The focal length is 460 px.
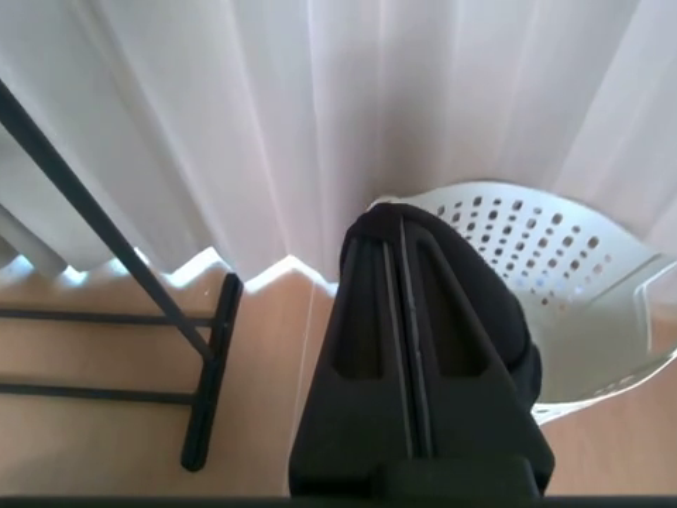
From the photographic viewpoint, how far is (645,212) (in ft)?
2.356

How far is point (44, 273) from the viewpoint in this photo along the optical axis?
3.423 ft

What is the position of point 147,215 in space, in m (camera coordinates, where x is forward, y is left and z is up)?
(0.897, 0.368, 0.075)

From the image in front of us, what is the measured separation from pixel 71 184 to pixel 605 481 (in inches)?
37.06

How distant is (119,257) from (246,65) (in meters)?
0.314

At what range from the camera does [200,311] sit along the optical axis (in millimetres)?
1023

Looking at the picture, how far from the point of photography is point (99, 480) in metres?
0.844

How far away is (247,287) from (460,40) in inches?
27.62

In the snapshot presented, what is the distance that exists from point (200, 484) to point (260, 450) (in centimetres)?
11.6

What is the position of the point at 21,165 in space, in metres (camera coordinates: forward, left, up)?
(0.806, 0.546, 0.152)

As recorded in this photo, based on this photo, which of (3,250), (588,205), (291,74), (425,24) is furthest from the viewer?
(3,250)

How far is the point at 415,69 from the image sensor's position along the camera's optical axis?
58.0 cm

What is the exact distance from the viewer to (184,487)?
2.710ft

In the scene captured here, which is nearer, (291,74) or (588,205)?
(291,74)

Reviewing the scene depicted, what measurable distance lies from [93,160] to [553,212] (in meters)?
0.768

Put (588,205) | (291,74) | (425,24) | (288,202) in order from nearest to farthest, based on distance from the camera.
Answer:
1. (425,24)
2. (291,74)
3. (588,205)
4. (288,202)

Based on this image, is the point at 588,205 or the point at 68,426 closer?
the point at 588,205

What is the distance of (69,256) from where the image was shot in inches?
39.41

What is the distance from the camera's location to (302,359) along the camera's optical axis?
948 millimetres

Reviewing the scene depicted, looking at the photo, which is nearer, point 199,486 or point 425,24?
point 425,24

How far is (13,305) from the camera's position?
41.85 inches

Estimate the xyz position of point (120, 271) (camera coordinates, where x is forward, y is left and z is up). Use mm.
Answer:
(1096, 512, -42)

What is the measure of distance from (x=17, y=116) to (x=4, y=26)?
25.6 centimetres
